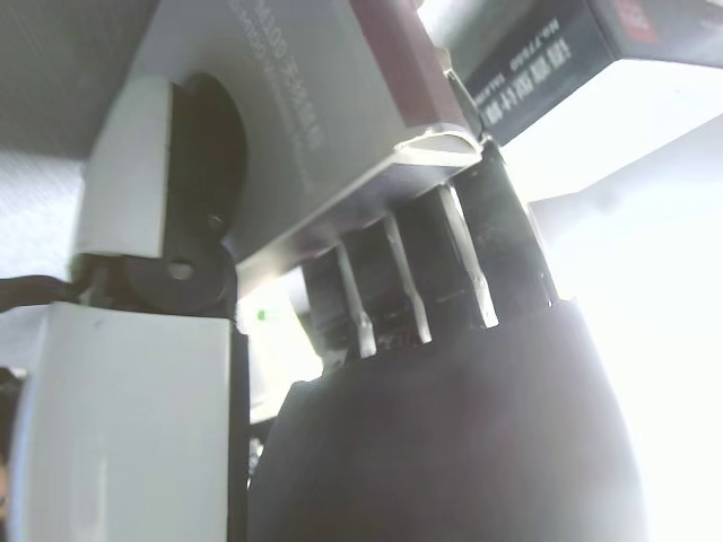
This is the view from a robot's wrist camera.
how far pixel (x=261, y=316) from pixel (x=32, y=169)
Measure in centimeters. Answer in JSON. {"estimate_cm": 17.2}
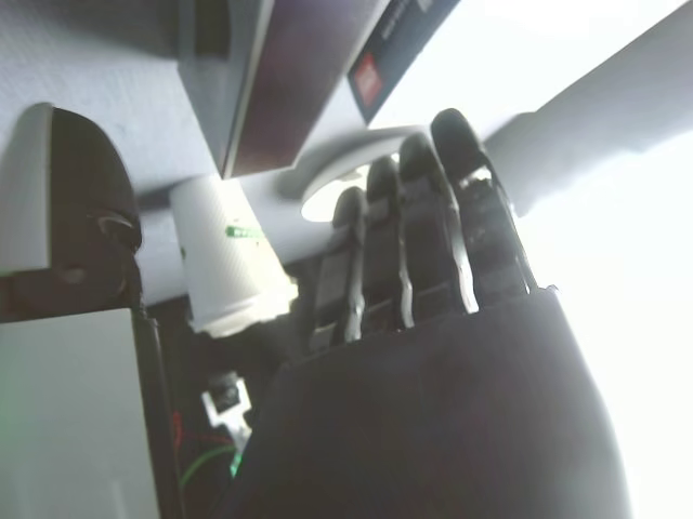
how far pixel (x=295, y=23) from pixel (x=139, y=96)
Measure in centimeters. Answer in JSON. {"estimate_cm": 13.4}
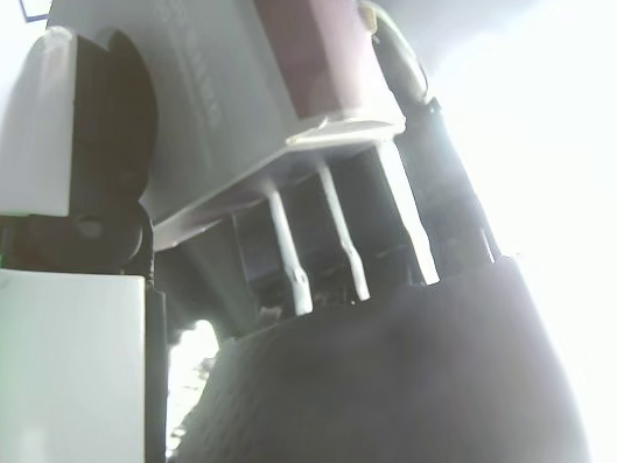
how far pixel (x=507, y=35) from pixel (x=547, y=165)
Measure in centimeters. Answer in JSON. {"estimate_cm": 13.8}
